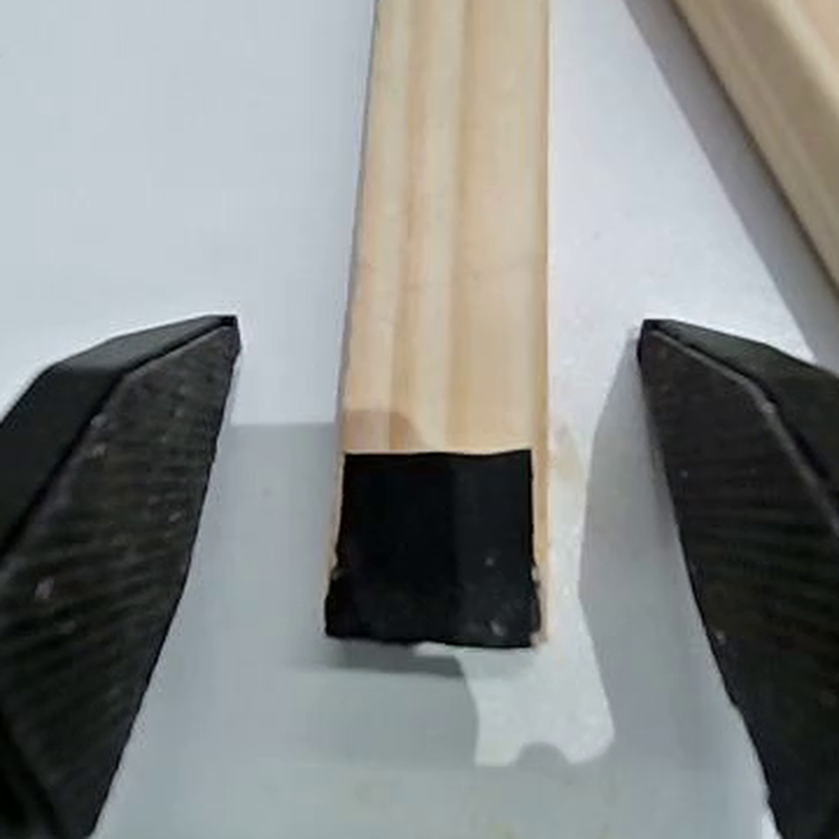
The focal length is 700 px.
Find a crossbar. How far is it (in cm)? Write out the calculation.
Pixel: (446, 161)
Endpoints: (359, 188), (545, 196)
Apparent span = sqrt((545 - 359)**2 + (196 - 188)**2) = 186 px
Physical span ~ 2.7 cm
Depth = focal length * physical span / apparent span = 700 * 2.7 / 186 = 10.2 cm
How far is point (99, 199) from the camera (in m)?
0.12
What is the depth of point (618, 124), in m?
0.12
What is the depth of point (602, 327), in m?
0.11
